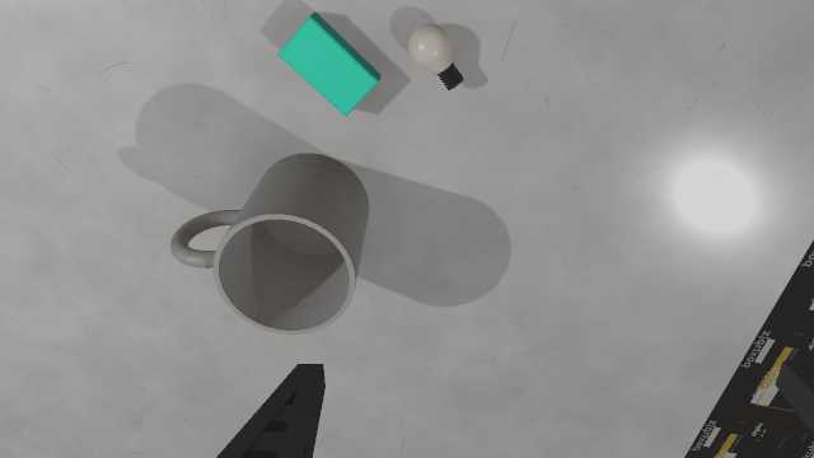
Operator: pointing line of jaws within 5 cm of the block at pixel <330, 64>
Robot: No
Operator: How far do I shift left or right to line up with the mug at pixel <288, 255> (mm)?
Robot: Just about 107 mm to the left.
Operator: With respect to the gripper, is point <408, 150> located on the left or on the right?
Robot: Left.
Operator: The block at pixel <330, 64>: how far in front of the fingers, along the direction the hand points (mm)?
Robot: The block at pixel <330, 64>: 258 mm.
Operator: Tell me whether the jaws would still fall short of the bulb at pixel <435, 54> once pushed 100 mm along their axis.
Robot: Yes
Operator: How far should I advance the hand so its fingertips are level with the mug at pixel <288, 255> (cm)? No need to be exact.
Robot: I'd say 27 cm.
